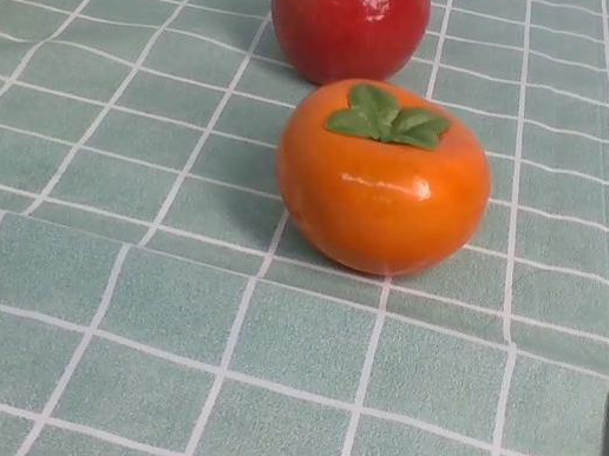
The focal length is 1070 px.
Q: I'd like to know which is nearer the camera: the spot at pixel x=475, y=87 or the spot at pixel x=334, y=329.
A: spot at pixel x=334, y=329
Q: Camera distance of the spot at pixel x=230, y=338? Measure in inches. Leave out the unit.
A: 14.8
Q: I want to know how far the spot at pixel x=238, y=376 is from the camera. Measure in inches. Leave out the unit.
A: 14.4
